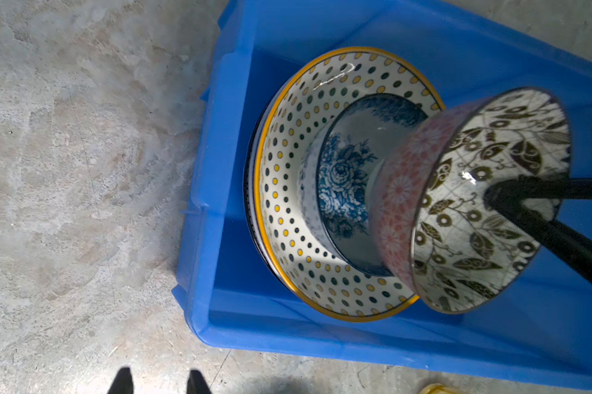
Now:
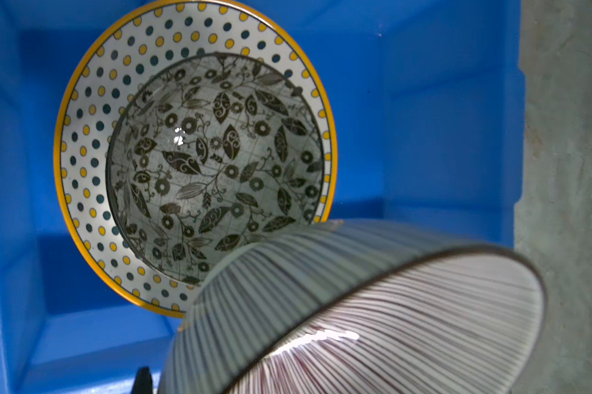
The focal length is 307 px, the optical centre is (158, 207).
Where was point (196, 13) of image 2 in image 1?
[383, 63]
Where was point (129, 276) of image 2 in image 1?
[286, 259]
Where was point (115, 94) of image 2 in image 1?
[300, 107]
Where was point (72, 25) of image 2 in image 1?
[265, 45]
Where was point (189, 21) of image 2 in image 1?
[374, 67]
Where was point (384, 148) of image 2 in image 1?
hidden
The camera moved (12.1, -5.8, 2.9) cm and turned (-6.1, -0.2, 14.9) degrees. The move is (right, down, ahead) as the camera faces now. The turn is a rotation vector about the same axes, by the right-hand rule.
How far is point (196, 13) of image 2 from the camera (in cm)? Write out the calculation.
In image 1: (383, 63)
Lens distortion: small, but non-square pixels can throw off triangulation
Depth: about 20.4 cm
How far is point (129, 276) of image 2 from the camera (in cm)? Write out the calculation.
In image 1: (286, 259)
Lens distortion: small
Corrected for the turn = (286, 259) rotated by (6.1, 0.2, -14.9) degrees = (291, 192)
Parallax in x = 291 - 129 = 162 px
Pixels from centre = 291 - 158 = 133 px
Depth = (focal length * move right - pixels from centre * move ahead) / parallax = (307 * 12.1 - 133 * 2.9) / 162 = (3714.7 - 385.7) / 162 = 3329 / 162 = 20.5 cm
